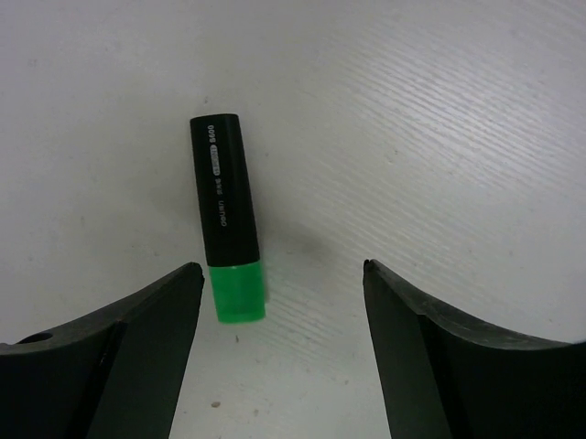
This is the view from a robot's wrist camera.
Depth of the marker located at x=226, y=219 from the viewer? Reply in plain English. The distance between the lens and the marker located at x=226, y=219 is 0.174 metres.
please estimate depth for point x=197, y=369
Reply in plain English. Point x=197, y=369 appears at a camera distance of 0.210 metres.
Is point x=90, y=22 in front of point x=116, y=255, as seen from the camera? Yes.
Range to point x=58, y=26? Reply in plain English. The scene depth at point x=58, y=26 is 0.172 metres.
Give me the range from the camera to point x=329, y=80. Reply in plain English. Point x=329, y=80 lies at roughly 0.171 metres from the camera.
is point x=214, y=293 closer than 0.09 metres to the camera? No.
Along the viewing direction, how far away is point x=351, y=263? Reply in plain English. The range from the camera to point x=351, y=263 is 0.191 metres.
